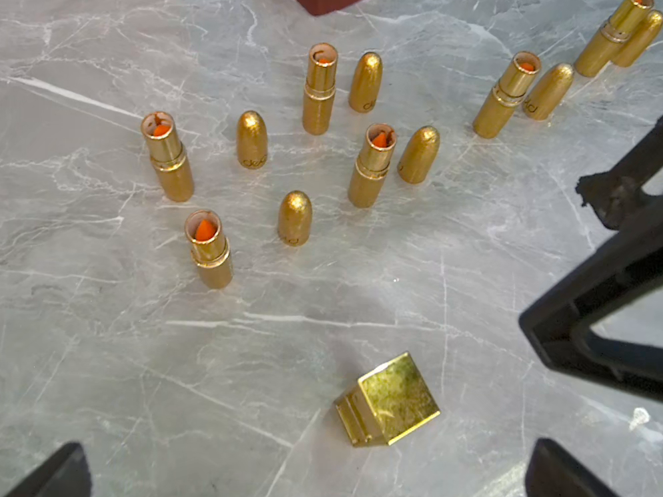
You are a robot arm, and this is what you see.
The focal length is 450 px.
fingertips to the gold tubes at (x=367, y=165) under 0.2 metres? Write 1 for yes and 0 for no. 1
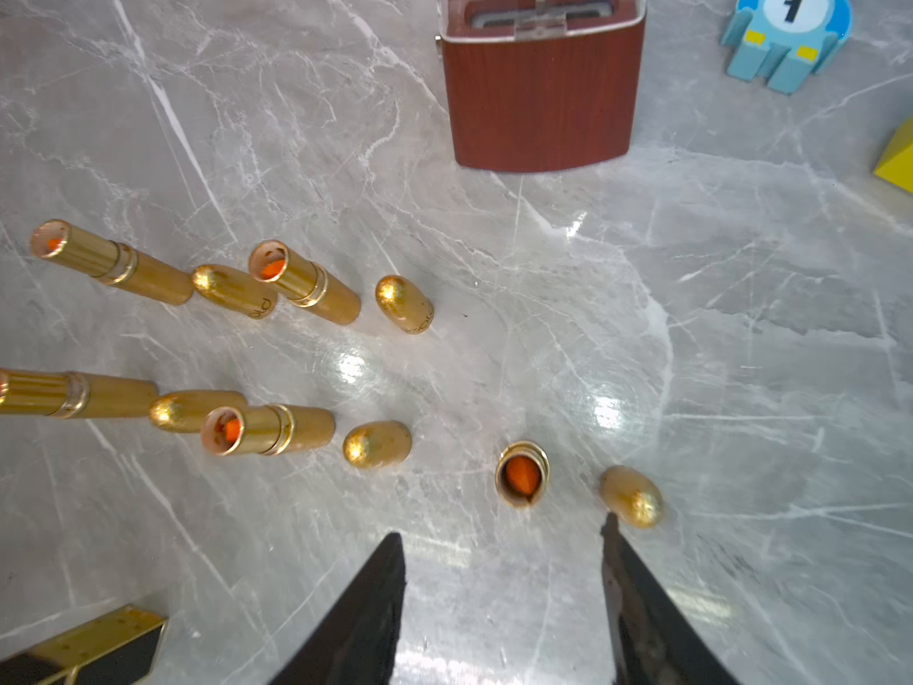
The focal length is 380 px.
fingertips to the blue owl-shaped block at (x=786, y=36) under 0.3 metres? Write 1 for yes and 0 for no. 1
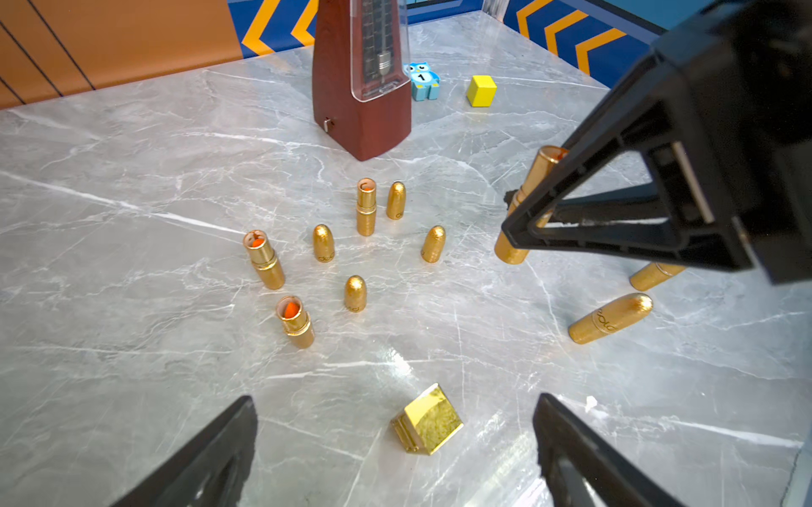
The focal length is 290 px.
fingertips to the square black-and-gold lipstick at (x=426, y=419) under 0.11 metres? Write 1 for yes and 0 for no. 1
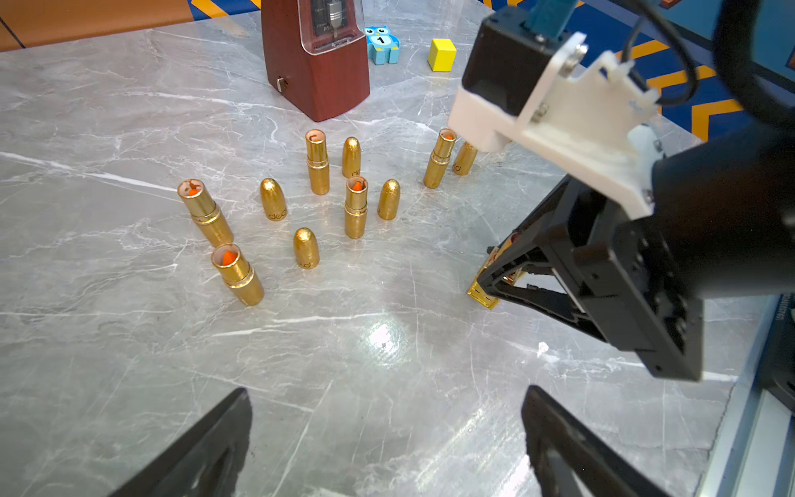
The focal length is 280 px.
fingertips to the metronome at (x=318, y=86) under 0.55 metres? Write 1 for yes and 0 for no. 1
